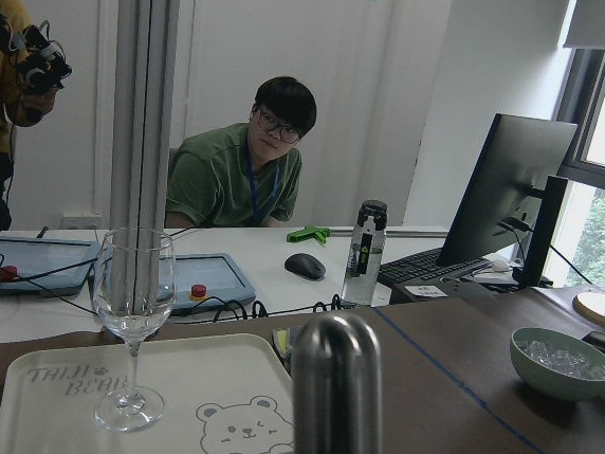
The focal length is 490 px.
What is the distance between the camera and the surface at (x=31, y=243) (centimetres)? Format: JSON
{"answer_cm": 110.1}
What's the distance between the surface at (x=120, y=224) and the surface at (x=479, y=425) (centimetres)? Format: JSON
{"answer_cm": 49.2}
Distance from the surface at (x=31, y=243) to the surface at (x=239, y=206) (centimetres)? Format: JSON
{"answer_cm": 57.6}
How much farther away does the surface at (x=48, y=288) sit than the surface at (x=120, y=224) (centimetres)? Format: JSON
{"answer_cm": 34.2}
The surface at (x=148, y=289) and the surface at (x=479, y=425): which is further from the camera? Format: JSON
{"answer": "surface at (x=479, y=425)"}
How far into the scene is the surface at (x=239, y=206), counting from the camera (centimetres)? Format: JSON
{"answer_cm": 148.4}
Estimate, in the real 3D scene, the distance from the surface at (x=148, y=289) to the surface at (x=48, y=288). Report lengths in centimetres. Format: JSON
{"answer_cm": 56.7}
